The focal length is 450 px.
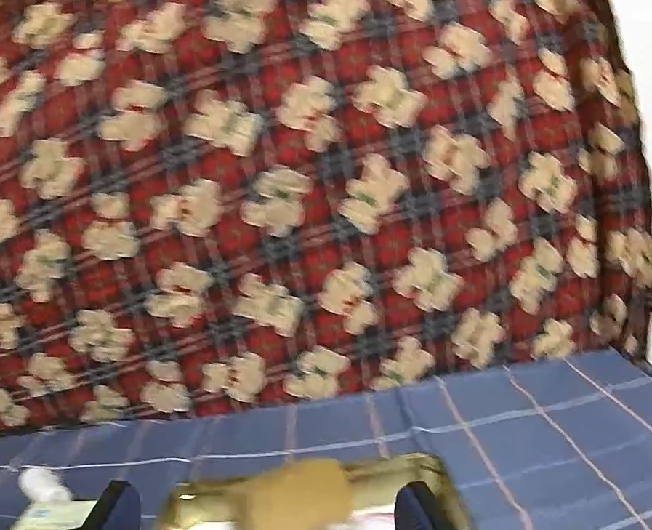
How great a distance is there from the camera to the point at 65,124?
0.420m

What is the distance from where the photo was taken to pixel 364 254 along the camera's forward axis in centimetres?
50.1

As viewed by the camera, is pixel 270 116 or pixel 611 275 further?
pixel 611 275

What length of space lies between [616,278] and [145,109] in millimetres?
592

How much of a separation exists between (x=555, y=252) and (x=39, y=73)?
65.4cm

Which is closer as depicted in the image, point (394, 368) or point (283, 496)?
point (283, 496)

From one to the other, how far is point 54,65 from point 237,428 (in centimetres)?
48.2

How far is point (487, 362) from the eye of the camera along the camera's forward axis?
52.9 cm

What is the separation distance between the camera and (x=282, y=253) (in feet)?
1.608

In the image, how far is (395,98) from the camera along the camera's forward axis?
1.564 feet

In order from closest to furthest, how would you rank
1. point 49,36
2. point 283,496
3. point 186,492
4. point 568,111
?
point 283,496
point 186,492
point 49,36
point 568,111

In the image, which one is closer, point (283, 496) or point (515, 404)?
point (283, 496)

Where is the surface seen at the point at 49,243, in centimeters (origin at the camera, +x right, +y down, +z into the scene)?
(-30.8, -3.9, 43.8)

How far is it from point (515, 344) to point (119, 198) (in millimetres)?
498

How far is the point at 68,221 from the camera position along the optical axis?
0.438 metres

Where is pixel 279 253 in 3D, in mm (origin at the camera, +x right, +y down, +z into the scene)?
(-50, -13, 490)

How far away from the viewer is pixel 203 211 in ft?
1.524

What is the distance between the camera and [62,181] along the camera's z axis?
429 mm

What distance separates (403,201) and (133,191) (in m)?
0.292

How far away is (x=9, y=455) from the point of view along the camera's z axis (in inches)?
16.94

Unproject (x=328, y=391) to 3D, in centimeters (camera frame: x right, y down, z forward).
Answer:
(0.4, 15.2, 52.3)

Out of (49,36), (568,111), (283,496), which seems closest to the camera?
(283,496)

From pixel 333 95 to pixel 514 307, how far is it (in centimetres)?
32.4
